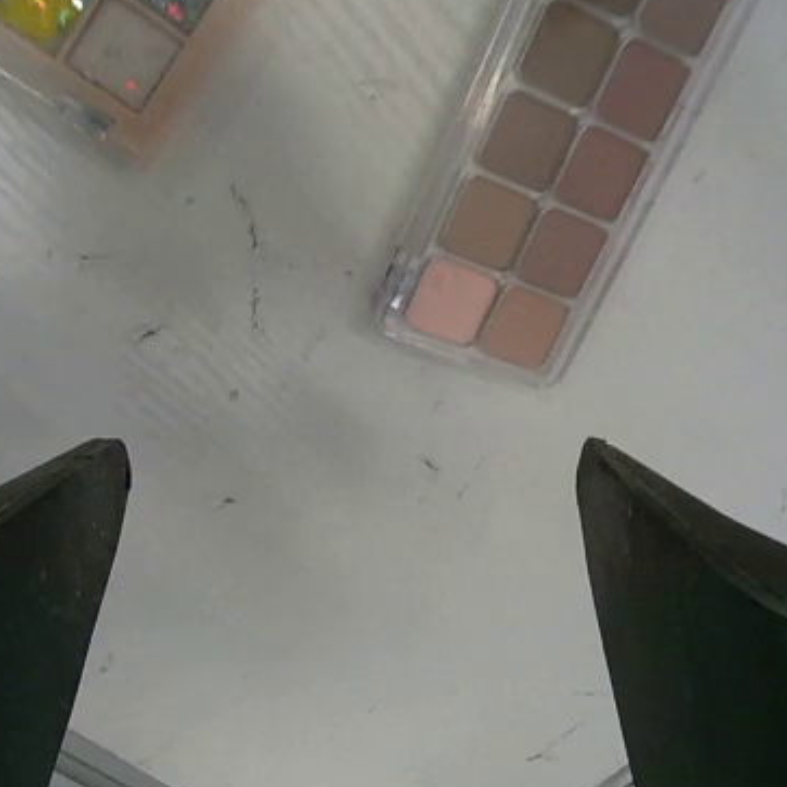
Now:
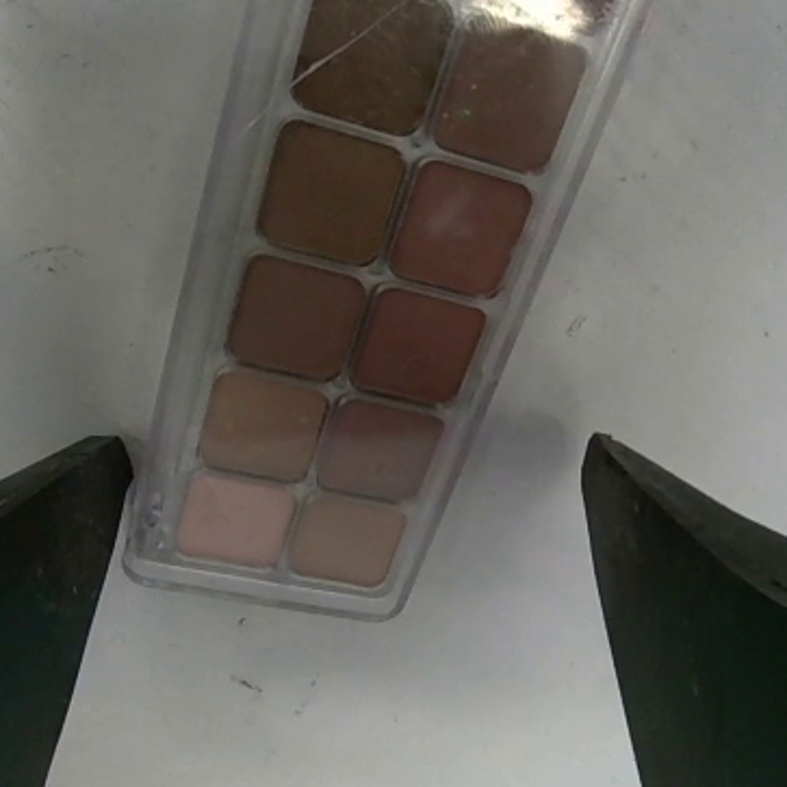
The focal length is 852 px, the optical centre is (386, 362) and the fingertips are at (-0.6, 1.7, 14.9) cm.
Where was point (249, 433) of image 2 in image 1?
[478, 228]
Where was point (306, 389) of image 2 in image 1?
[525, 196]
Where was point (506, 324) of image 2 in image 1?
[660, 163]
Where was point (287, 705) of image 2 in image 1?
[452, 484]
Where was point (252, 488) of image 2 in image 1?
[470, 274]
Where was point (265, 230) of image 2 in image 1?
[523, 74]
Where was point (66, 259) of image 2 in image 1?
[384, 89]
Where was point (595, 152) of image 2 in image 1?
[735, 48]
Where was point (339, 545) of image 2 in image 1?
[518, 330]
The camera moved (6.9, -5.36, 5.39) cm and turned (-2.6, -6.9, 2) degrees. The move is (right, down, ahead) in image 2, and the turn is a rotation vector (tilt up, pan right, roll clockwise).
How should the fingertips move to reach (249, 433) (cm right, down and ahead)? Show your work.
Match in image 1: (478, 228)
Lens distortion: small
With the camera's turn undone = (478, 228) rotated by (2.6, 6.9, -2) degrees = (579, 180)
Shift in x = 579 - 249 = 330 px
Pixels from centre = 579 - 386 = 193 px
Depth = (focal length * move right - pixels from centre * move ahead) / shift = (852 * 6.9 - 193 * 5.39) / 330 = (5878.8 - 1040.27) / 330 = 4838.53 / 330 = 14.7 cm
Right of the camera = (x - centre x) * depth / focal length = (249 - 386) * 14.7 / 852 = -2.4 cm
Down from the camera = (y - centre y) * depth / focal length = (433 - 362) * 14.7 / 852 = 1.2 cm
Offset = (right, down, depth) - fingertips = (-2.4, 1.2, 14.7) - (-0.6, 1.7, 14.9) = (-1.8, -0.5, -0.2) cm
Between the fingers? yes
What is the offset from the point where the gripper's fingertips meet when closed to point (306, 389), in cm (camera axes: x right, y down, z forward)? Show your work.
Match in image 1: (525, 196)
Lens distortion: small
With the camera's turn undone = (525, 196) rotated by (2.6, 6.9, -2) degrees = (628, 144)
Shift in x = 628 - 306 = 322 px
Pixels from centre = 628 - 386 = 242 px
Depth = (focal length * move right - pixels from centre * move ahead) / shift = (852 * 6.9 - 242 * 5.39) / 322 = (5878.8 - 1304.38) / 322 = 4574.42 / 322 = 14.2 cm
Right of the camera = (x - centre x) * depth / focal length = (306 - 386) * 14.2 / 852 = -1.3 cm
Down from the camera = (y - centre y) * depth / focal length = (389 - 362) * 14.2 / 852 = 0.4 cm
Offset = (right, down, depth) - fingertips = (-1.3, 0.4, 14.2) - (-0.6, 1.7, 14.9) = (-0.7, -1.3, -0.7) cm
Between the fingers? maybe
